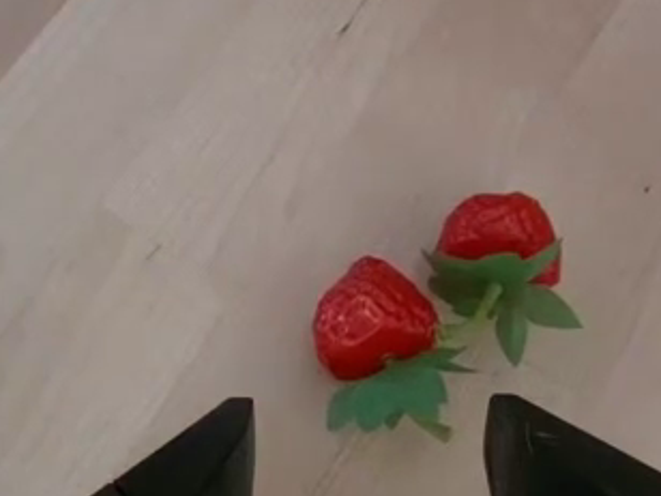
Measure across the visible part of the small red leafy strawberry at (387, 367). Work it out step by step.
Real span ≈ 3.8 cm
Opposite edges: (382, 424), (397, 270)
Apparent span = √((397 - 382)² + (424 - 270)²) = 155 px
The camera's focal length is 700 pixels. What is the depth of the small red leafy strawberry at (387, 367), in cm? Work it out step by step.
Distance from the camera = focal length · real span / apparent span = 700 · 3.8 / 155 = 17.2 cm
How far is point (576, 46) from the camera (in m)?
0.21
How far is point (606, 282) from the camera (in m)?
0.20
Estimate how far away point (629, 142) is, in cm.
20.5
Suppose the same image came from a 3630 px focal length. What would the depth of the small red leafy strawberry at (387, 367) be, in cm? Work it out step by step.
Distance from the camera = focal length · real span / apparent span = 3630 · 3.8 / 155 = 89.0 cm
